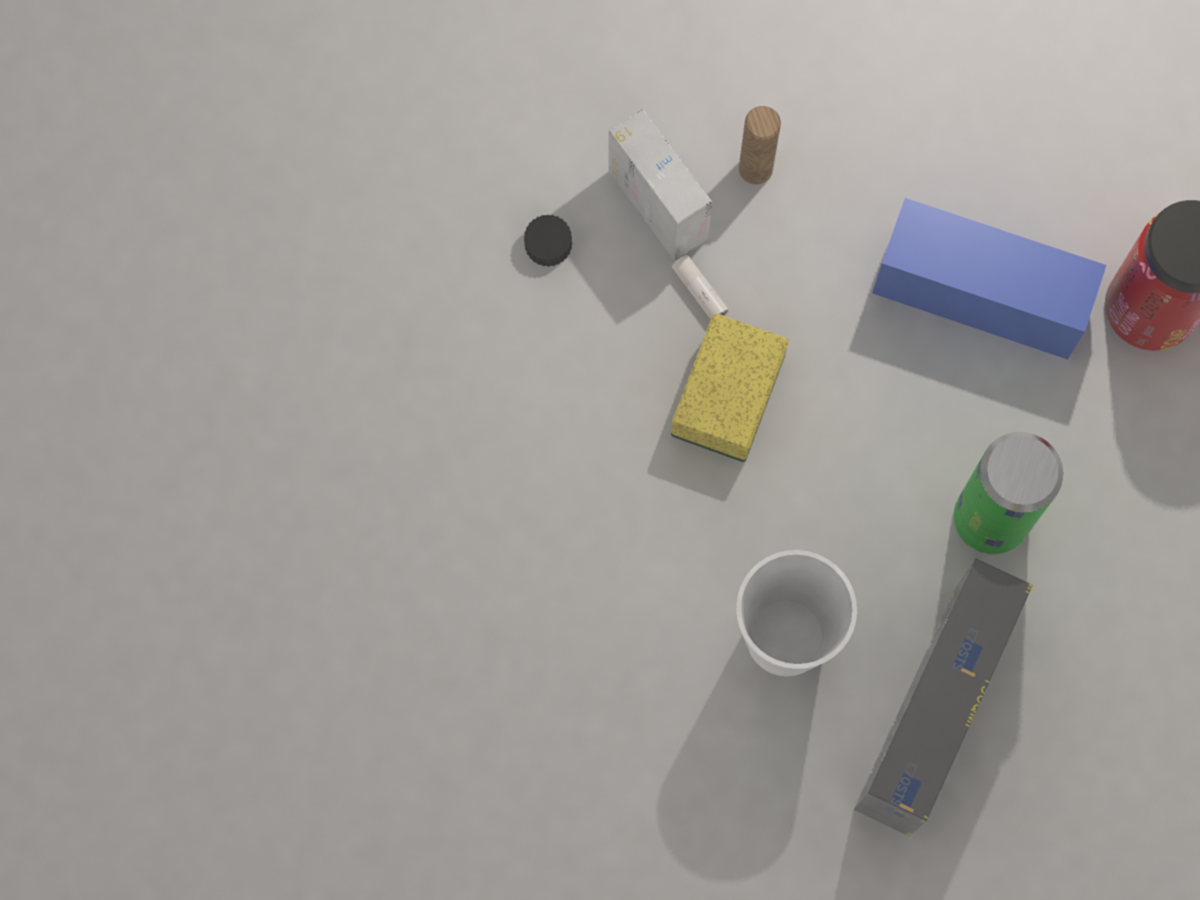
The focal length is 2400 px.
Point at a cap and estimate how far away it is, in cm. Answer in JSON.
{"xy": [548, 240], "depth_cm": 169.7}
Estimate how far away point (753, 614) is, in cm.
162.3
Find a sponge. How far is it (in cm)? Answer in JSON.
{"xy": [729, 387], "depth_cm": 164.8}
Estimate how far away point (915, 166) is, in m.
1.726
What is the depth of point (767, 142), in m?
1.646
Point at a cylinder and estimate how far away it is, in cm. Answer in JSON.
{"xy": [759, 144], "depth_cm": 164.9}
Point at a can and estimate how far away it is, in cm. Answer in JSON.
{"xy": [1008, 492], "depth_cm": 152.6}
